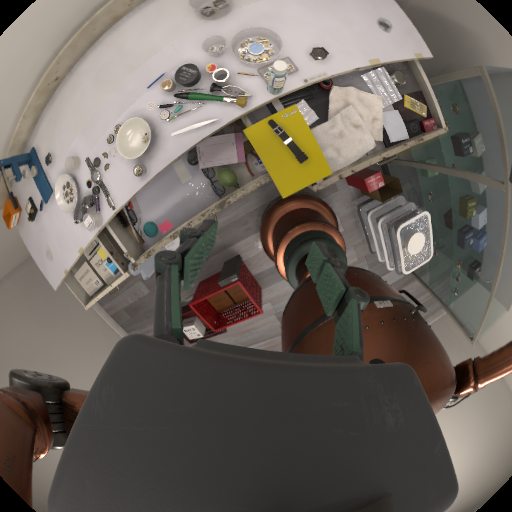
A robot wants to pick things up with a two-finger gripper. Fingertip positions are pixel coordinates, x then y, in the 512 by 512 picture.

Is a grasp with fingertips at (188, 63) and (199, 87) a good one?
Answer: Yes

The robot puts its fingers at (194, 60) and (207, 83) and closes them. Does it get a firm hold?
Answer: No

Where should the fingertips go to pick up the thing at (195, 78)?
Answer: [[176, 87], [202, 67]]

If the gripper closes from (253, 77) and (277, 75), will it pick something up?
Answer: No

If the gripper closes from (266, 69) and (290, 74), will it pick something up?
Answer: Yes

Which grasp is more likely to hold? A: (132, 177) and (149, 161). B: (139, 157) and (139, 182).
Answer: A

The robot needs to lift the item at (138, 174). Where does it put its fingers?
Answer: [[137, 178], [146, 162]]

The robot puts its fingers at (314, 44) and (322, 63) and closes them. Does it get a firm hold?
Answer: Yes

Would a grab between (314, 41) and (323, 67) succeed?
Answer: Yes

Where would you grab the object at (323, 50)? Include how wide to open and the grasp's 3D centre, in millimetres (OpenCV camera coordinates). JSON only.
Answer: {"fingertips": [[314, 44], [323, 63]], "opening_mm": 62, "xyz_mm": [151, -483, 296]}

